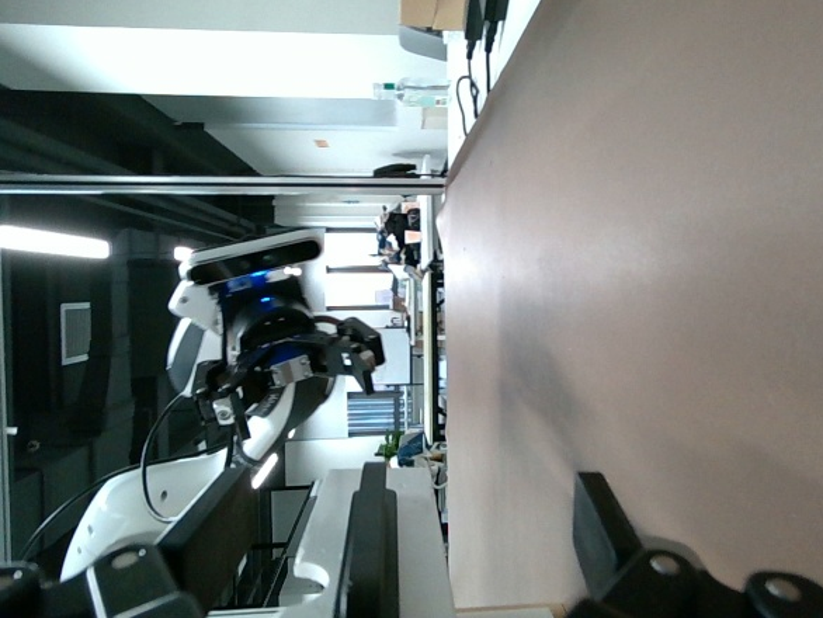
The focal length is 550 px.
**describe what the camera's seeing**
A sideways view of an empty pinkish-beige tabletop with black gripper fingers at the edge, a white and black robot arm beside it, and an office with desks and windows in the background.

**how much up/down does the arm need to go, in the end effector's frame, to face the spot at (372, 549) straight on
Answer in m.**
Looks like 0.041 m down.

**State whether the spot at (372, 549) appears left or right of the gripper.**
The answer is left.

**how far away is the spot at (372, 549) from the camera in this shot
Answer in m.**
Estimated at 0.196 m.

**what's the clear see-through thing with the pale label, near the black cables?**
a plastic bottle

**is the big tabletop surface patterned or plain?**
plain, no pattern

